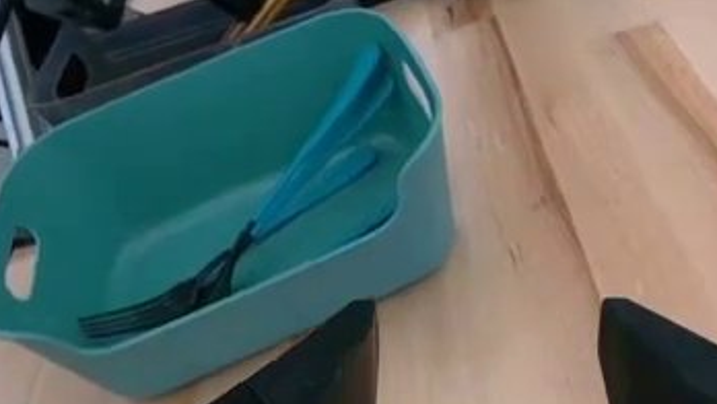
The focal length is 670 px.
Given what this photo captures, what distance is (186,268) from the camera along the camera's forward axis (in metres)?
0.368

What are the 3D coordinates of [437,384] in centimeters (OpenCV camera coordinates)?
(3.3, 7.5, 27.0)

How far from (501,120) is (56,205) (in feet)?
0.783

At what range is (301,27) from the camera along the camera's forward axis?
35.2 cm

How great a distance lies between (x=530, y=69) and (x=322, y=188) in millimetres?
148

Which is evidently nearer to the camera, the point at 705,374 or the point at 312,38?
the point at 705,374

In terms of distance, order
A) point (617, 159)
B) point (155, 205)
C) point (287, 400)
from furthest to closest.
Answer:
point (155, 205) → point (617, 159) → point (287, 400)

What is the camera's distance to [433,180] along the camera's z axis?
27.7 cm

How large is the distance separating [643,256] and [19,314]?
26.6cm

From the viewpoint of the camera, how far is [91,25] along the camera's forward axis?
0.364m

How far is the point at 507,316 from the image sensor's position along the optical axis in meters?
0.281

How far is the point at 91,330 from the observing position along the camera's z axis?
0.336 m

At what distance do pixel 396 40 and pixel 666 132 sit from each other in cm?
14.5

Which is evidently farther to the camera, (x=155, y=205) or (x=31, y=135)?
(x=31, y=135)

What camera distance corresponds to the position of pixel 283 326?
11.68 inches

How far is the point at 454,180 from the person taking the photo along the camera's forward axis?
0.353 m

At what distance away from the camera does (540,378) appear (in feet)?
0.838

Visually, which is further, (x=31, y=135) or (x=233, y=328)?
(x=31, y=135)

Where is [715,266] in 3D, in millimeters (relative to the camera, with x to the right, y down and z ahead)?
(149, 27, 262)

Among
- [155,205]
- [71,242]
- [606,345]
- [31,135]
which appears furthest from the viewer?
[31,135]

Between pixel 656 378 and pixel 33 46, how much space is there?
54.6 centimetres

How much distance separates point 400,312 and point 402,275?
0.018 m

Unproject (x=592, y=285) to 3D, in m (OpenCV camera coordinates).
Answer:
(0.101, 0.036, 0.277)
